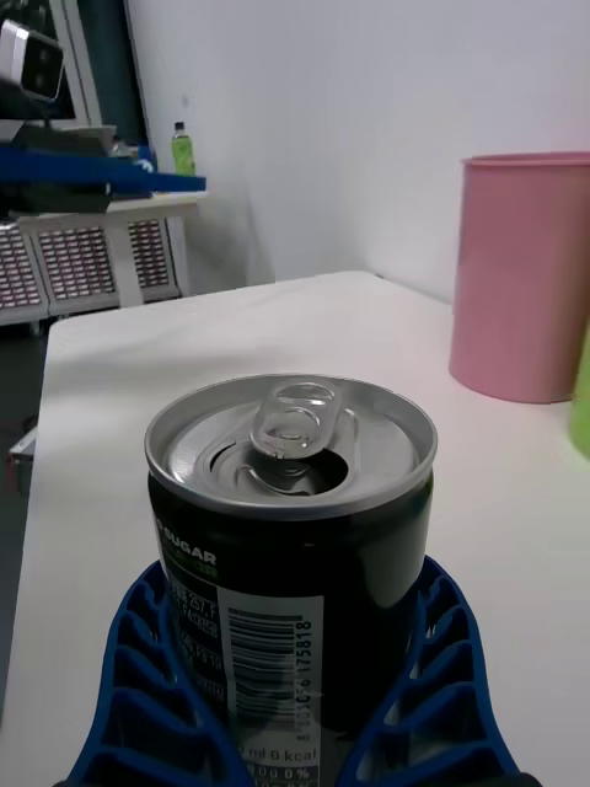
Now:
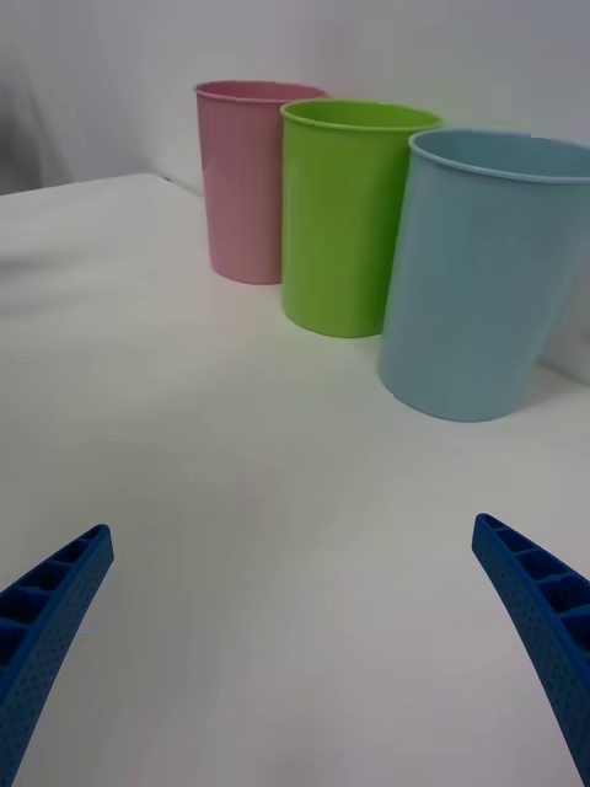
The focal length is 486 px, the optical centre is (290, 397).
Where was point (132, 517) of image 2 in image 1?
out of view
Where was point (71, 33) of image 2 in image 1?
[299, 148]
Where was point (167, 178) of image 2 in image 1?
[380, 275]
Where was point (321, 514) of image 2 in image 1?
out of view
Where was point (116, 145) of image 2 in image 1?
[326, 245]
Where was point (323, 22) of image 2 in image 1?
out of view
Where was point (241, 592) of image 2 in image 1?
out of view
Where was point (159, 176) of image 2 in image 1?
[371, 273]
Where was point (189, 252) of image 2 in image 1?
[421, 356]
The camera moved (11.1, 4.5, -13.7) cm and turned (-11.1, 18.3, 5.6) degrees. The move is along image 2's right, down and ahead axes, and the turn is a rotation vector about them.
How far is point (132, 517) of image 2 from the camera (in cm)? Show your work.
In image 1: out of view, so can't triangulate
Depth ≈ 36.0 cm
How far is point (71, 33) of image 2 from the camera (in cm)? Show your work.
In image 1: (299, 148)
Lens distortion: too large to triangulate
Depth ≈ 110.2 cm
